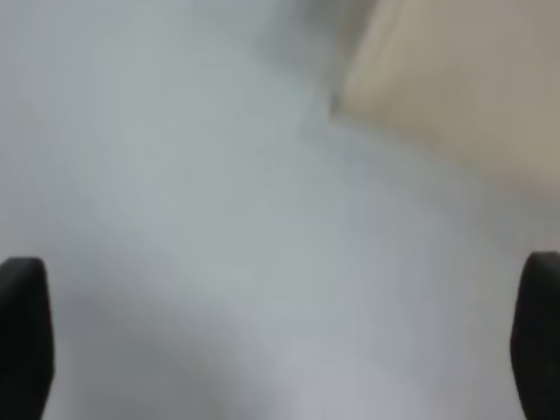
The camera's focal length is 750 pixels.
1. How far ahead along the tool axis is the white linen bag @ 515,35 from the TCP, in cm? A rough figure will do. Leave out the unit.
23
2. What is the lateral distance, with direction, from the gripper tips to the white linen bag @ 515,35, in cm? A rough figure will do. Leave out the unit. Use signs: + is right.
11
